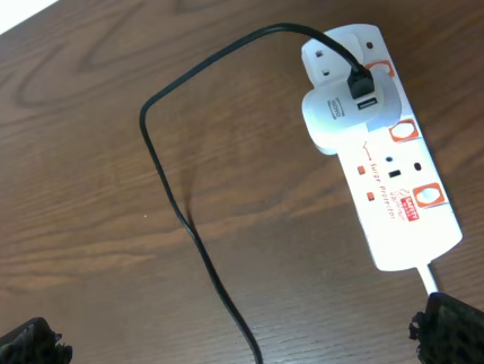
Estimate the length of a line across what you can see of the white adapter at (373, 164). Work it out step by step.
Physical size ≈ 6.5 cm
Opposite edges: (345, 176), (424, 143)
Size in the image = √((424 - 345)² + (176 - 143)²) = 86 px
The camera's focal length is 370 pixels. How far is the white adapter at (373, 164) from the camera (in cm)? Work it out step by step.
Depth = focal length × physical size / size in the image = 370 × 6.5 / 86 = 28.0 cm
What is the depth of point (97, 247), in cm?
39.6
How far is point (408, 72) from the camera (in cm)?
31.2
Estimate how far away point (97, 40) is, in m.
0.430
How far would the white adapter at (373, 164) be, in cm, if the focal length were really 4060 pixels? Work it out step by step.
Depth = focal length × physical size / size in the image = 4060 × 6.5 / 86 = 306.9 cm
